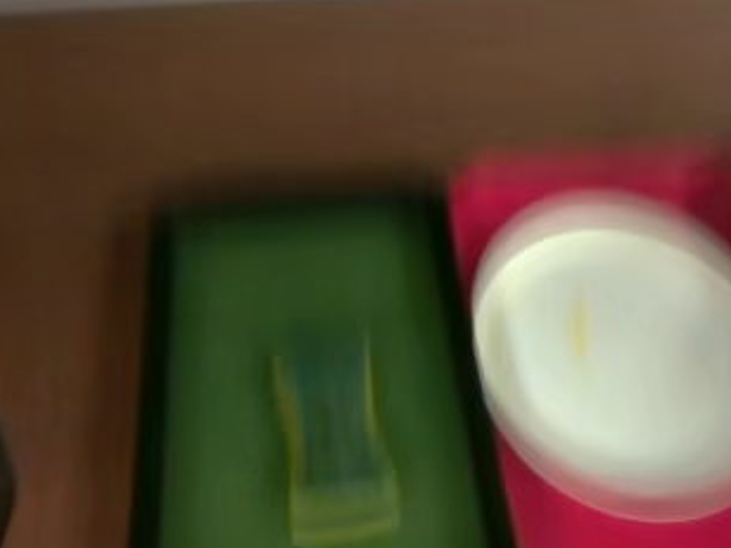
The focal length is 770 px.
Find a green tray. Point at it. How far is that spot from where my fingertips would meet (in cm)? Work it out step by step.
Where the fingertips would meet: pixel (386, 450), depth: about 9.5 cm
Green tray: pixel (274, 269), depth: about 49.6 cm
Forward = object depth - fingertip depth = 49.6 - 9.5 = 40.1 cm
Right of the fingertips: about -7.6 cm
Down from the fingertips: about 2.5 cm
Total distance = sqrt(forward^2 + right^2 + down^2) = sqrt(40.1^2 + (-7.6)^2 + 2.5^2) = 40.9 cm
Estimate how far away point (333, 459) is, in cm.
40.1
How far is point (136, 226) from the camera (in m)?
0.516
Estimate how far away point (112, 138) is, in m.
0.562
